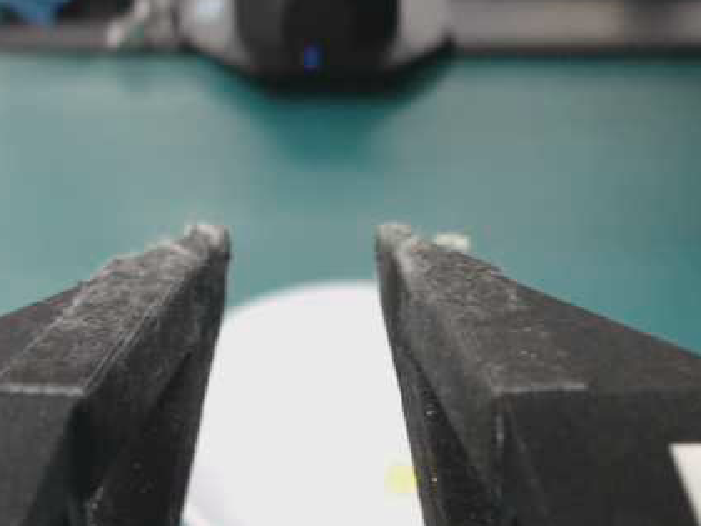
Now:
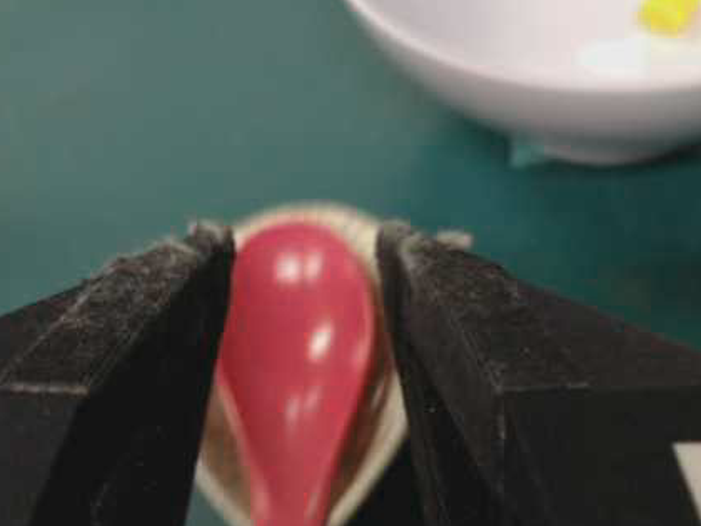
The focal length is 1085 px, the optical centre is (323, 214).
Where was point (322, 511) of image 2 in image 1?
out of view
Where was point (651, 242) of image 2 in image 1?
out of view
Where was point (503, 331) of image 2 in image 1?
on the gripper
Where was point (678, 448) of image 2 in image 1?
on the gripper
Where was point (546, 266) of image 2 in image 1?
out of view
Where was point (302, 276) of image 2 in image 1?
out of view
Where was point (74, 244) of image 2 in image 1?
out of view
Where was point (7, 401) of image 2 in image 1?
on the gripper
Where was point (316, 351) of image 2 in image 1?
out of view
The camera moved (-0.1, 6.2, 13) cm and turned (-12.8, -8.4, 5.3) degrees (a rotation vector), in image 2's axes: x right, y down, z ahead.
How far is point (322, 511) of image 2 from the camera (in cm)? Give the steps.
Same point in image 1: out of view, so can't triangulate
Depth by eye: about 23.3 cm
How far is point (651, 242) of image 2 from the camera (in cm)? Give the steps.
Same point in image 1: out of view, so can't triangulate
Depth by eye: about 29.6 cm
